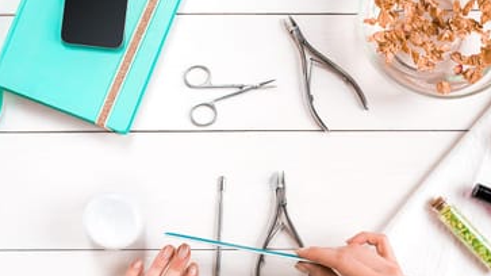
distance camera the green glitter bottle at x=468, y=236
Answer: Its depth is about 93.6 centimetres.
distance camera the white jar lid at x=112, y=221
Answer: Its depth is about 94.2 centimetres.
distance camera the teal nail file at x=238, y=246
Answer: Its depth is about 88.6 centimetres.
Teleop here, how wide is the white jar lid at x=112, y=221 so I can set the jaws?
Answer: Approximately 5.8 centimetres.
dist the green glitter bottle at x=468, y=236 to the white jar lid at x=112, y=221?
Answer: Best guess: 35.1 centimetres.
